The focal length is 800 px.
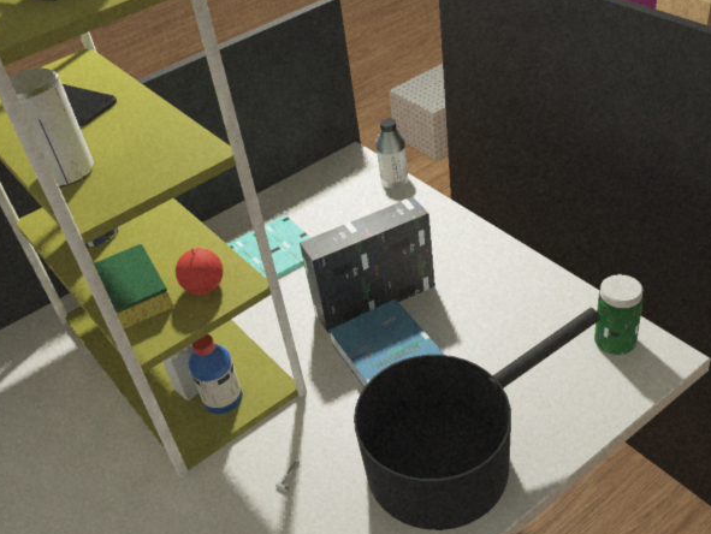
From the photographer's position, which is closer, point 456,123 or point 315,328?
point 315,328

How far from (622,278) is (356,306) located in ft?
1.352

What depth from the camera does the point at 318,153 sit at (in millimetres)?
1680

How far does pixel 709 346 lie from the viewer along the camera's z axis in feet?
5.134

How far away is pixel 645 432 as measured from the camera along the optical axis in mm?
1874

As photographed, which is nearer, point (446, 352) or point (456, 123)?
point (446, 352)

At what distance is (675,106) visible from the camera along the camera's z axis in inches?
53.05

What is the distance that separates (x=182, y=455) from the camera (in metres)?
1.149

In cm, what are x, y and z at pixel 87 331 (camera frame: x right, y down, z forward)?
(-45.7, 11.0, 136.8)

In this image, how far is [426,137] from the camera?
2.920 m

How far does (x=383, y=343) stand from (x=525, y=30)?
708mm

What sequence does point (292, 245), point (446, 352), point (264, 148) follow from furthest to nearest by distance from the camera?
point (264, 148)
point (292, 245)
point (446, 352)

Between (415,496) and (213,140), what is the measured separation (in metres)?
0.496

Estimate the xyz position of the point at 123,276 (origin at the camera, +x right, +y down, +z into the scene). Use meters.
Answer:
(-0.310, 0.012, 1.073)

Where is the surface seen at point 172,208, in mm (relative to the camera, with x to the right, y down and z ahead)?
(-282, -90, 1237)

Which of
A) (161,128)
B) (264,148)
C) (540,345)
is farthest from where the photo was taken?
(264,148)

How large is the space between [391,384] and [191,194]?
63.2cm

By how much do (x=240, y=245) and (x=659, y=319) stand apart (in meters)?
0.860

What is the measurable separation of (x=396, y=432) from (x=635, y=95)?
734mm

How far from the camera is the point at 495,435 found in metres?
1.119

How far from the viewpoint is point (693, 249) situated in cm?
147.3

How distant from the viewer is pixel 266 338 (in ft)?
4.336
